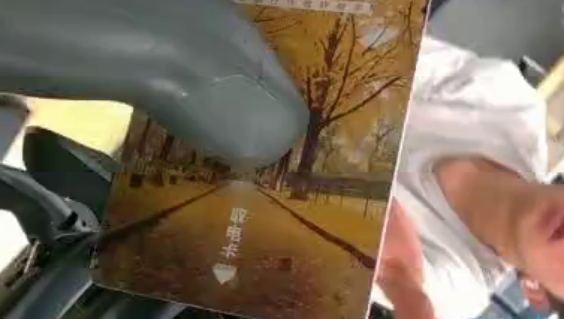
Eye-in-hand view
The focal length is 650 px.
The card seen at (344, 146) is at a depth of 0.123 metres.
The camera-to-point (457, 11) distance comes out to 2.846 metres.
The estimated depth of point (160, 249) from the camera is 0.128 metres.
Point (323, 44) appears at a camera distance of 0.130 metres.
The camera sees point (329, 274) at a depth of 0.119 metres.
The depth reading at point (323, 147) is 0.124 metres.
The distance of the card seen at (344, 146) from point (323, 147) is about 0.004 metres.
